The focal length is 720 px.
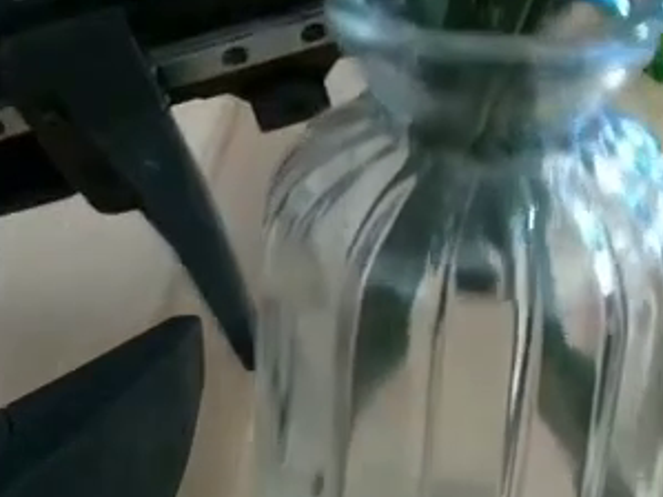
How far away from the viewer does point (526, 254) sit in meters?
0.075

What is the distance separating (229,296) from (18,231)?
12.9cm

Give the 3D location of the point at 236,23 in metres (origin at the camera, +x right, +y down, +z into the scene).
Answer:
(-0.022, -0.053, 0.172)

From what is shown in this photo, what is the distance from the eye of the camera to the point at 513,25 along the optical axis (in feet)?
0.232

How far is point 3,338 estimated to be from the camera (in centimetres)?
19.9

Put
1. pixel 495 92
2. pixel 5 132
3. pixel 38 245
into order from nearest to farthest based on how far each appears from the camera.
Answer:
1. pixel 495 92
2. pixel 5 132
3. pixel 38 245

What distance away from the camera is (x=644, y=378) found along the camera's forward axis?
0.264 feet

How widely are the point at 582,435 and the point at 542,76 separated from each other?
41 mm

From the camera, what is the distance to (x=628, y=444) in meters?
0.084

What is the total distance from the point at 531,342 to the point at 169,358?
0.146 feet

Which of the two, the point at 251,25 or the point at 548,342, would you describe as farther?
the point at 251,25

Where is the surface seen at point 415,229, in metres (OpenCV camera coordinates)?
(0.009, -0.002, 0.077)

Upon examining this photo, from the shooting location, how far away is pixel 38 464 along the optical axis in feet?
0.218

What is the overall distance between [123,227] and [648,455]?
19.5 centimetres

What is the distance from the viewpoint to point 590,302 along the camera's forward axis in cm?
7.5

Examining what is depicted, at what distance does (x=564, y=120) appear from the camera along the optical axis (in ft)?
0.241

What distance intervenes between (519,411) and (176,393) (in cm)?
4.4

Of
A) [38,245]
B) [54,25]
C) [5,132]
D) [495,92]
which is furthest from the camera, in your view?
[38,245]

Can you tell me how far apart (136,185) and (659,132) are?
242 millimetres

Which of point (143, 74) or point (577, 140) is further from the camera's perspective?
point (143, 74)

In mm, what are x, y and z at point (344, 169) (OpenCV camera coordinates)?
(2, -9, 83)

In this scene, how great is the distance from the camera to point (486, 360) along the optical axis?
78 millimetres

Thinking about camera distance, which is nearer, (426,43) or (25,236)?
(426,43)
